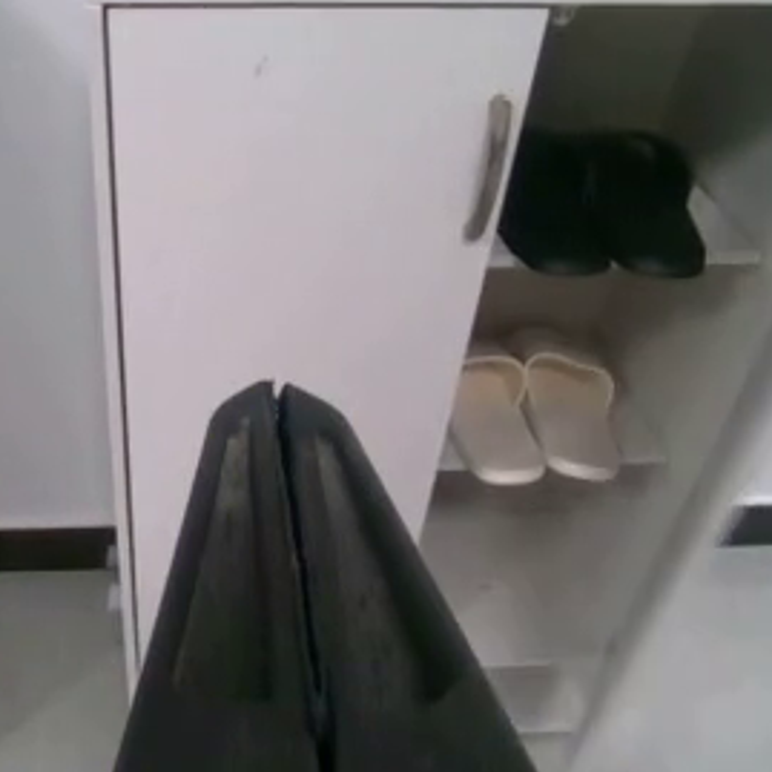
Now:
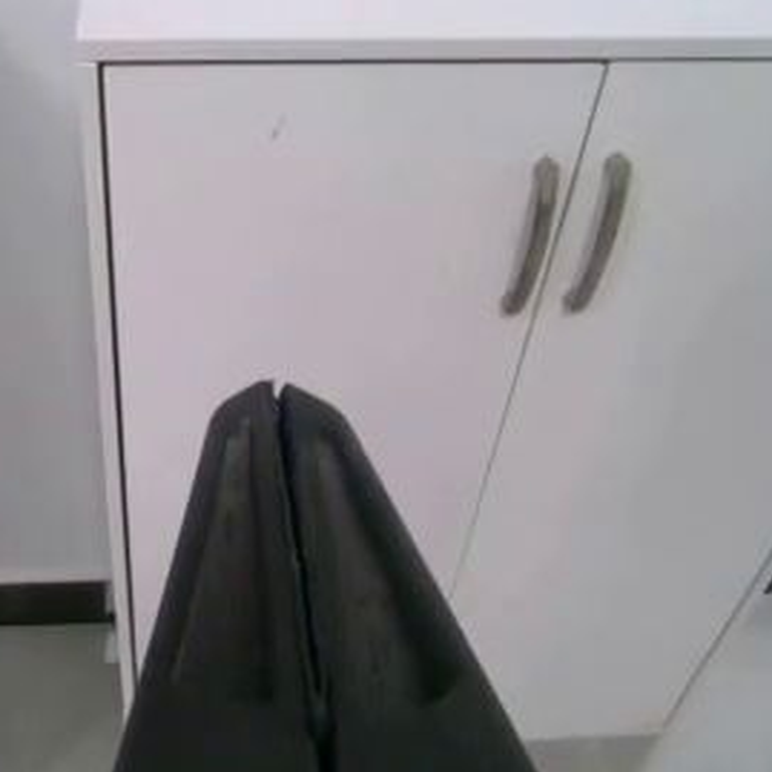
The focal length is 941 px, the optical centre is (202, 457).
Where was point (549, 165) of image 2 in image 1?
[502, 102]
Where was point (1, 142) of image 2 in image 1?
[11, 100]
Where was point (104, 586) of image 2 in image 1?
[107, 533]
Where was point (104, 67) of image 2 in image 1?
[108, 9]
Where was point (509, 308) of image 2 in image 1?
[470, 235]
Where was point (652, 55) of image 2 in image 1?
[589, 3]
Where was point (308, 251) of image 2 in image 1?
[288, 183]
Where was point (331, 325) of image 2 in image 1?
[310, 254]
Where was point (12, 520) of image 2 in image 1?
[21, 470]
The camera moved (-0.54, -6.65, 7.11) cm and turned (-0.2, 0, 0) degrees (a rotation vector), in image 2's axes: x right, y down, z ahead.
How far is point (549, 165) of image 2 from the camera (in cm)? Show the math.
In image 1: (502, 102)
Lens distortion: small
Without the rotation = (502, 102) rotated by (0.2, 0, 0) degrees = (502, 98)
Parallax in y = 98 − 165 = -67 px
Pixels from centre = 98 − 457 = -359 px
Depth = (focal length × move down − pixels from centre × move ahead) ÷ parallax = (941 × (-6.65) − (-359) × 7.11) ÷ (-67) = (-6257.65 − (-2552.49)) ÷ (-67) = -3705.16 ÷ (-67) = 55.3 cm
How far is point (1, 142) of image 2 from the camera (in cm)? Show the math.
In image 1: (11, 100)
Lens distortion: small
Without the rotation = (11, 100) rotated by (0.2, 0, 0) degrees = (11, 96)
Parallax in y = 96 − 142 = -46 px
Pixels from centre = 96 − 457 = -361 px
Depth = (focal length × move down − pixels from centre × move ahead) ÷ parallax = (941 × (-6.65) − (-361) × 7.11) ÷ (-46) = (-6257.65 − (-2566.71)) ÷ (-46) = -3690.94 ÷ (-46) = 80.2 cm
